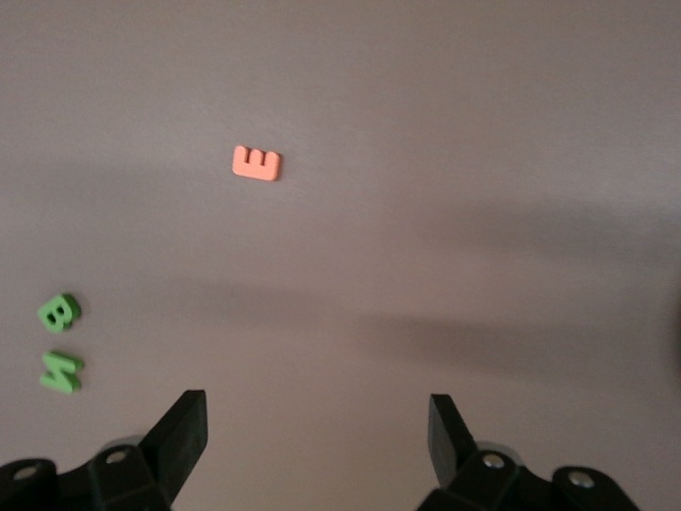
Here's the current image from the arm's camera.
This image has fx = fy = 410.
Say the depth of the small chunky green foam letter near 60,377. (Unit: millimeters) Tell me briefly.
Maybe 350 millimetres.

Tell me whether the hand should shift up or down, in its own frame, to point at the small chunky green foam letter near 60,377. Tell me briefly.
You'd move down.

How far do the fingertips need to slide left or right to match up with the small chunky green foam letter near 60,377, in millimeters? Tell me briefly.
It's 233 millimetres to the left.

